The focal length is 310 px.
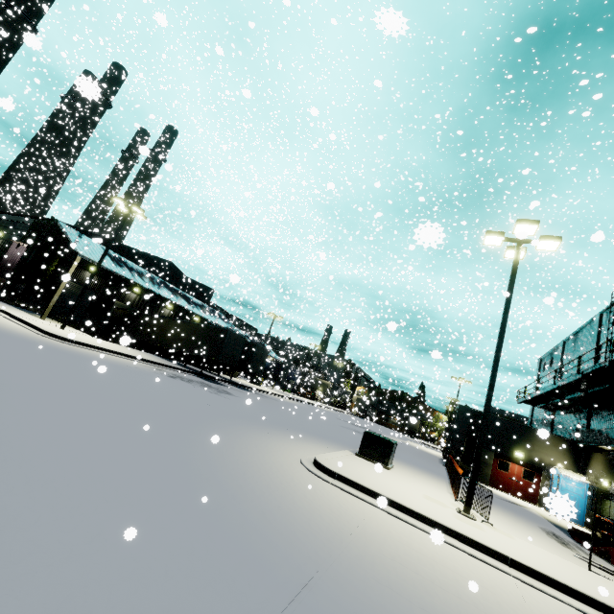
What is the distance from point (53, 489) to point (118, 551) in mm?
1346

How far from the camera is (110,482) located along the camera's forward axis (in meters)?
4.43

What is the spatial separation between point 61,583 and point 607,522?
915 inches

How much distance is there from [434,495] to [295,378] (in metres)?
61.9

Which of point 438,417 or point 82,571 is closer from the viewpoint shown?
point 82,571

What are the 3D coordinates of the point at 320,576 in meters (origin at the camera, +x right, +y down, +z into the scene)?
(0.18, 3.51, 4.00)

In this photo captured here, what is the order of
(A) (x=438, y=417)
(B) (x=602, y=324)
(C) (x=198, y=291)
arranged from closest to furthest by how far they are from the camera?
(B) (x=602, y=324)
(C) (x=198, y=291)
(A) (x=438, y=417)

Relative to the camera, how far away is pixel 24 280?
83.5 ft

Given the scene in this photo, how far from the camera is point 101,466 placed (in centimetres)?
475

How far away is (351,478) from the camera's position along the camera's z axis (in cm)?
870

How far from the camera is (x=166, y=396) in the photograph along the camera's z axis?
1226cm

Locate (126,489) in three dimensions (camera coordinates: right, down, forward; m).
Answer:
(-2.58, 2.61, 4.38)

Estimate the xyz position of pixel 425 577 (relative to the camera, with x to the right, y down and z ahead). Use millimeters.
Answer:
(1957, 4460, 5070)

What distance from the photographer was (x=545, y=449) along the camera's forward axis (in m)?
22.2

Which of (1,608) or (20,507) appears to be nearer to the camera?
(1,608)

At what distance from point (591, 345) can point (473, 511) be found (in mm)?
21672

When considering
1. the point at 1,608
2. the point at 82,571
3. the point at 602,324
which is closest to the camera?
the point at 1,608

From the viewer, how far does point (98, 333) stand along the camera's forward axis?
31750 millimetres

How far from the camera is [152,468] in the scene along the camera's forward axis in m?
5.34

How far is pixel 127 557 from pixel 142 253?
36153 mm

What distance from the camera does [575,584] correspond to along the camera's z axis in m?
6.55

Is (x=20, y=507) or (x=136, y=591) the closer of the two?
(x=136, y=591)

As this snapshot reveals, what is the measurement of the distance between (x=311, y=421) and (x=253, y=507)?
18.9 m
